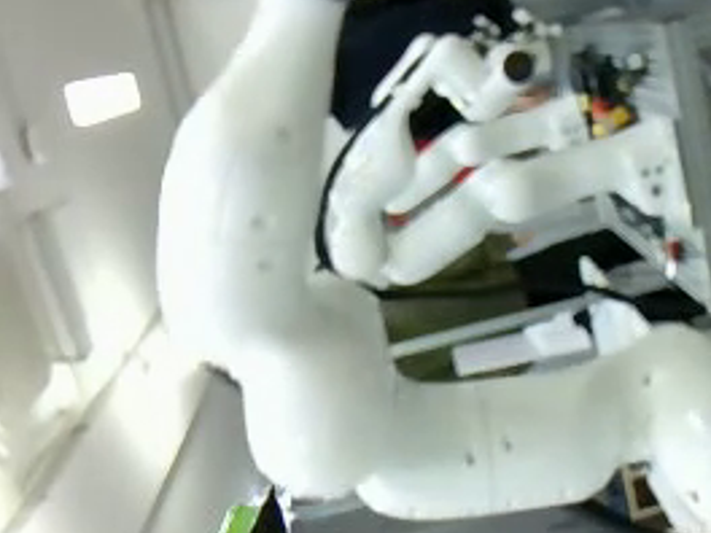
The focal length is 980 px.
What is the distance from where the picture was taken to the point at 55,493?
280.5 centimetres

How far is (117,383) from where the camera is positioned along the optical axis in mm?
3567

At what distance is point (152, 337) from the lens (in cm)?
407.6

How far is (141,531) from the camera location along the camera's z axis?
3379mm

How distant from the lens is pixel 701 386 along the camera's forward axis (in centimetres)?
72.1

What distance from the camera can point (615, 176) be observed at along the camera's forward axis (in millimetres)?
1897

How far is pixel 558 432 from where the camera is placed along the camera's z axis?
28.96 inches
